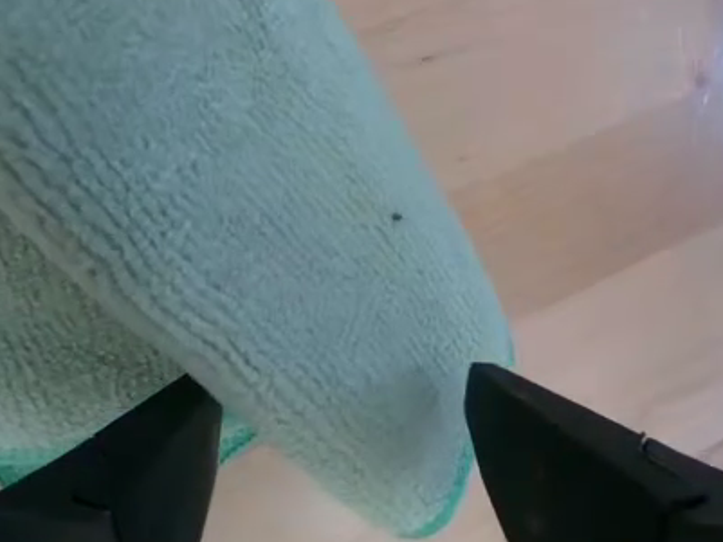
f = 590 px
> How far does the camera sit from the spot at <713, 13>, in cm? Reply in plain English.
Measured from the camera, the spot at <713, 13> is 19.8 centimetres away.
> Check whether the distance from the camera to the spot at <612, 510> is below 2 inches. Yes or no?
no
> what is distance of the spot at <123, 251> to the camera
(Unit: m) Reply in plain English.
The estimated depth of the spot at <123, 251> from the camera is 0.083 metres.
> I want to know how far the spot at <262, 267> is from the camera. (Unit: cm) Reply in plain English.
The distance between the lens and the spot at <262, 267> is 9.6 centimetres.
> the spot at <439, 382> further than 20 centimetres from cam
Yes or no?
no
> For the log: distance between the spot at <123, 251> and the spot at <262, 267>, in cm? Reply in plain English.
The real-world distance between the spot at <123, 251> and the spot at <262, 267> is approximately 2.3 centimetres.
